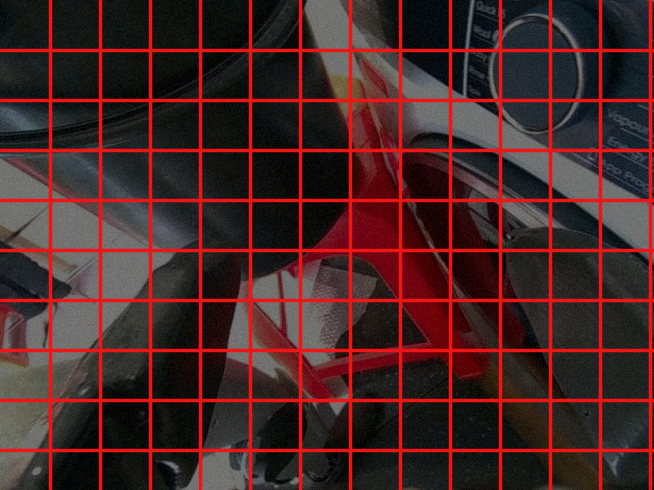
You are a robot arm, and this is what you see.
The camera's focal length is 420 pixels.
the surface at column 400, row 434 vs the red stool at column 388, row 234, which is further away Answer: My answer is the surface at column 400, row 434.
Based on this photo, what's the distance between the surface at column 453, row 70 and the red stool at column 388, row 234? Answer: Somewhere around 19.6 centimeters.
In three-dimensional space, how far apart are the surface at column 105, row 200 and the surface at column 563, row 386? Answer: Close to 27.7 centimeters.
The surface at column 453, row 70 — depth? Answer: 25.8 centimeters, roughly.
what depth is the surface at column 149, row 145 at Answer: Looks like 23.3 centimeters.
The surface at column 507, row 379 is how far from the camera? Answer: It's about 67.4 centimeters away.
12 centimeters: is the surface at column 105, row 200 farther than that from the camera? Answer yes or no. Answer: Yes.
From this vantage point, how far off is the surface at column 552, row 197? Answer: Roughly 24.9 centimeters.
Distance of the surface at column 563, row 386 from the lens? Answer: Around 8.2 centimeters.
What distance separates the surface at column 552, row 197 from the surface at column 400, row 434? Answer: Close to 57.4 centimeters.
